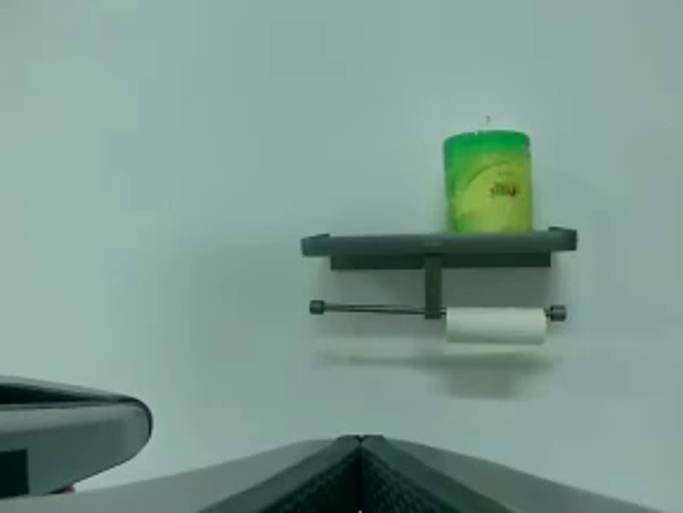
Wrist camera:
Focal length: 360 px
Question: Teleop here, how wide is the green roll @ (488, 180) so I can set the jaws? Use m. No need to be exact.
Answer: 0.09 m

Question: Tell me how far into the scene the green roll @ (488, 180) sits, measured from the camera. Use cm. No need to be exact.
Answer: 34 cm

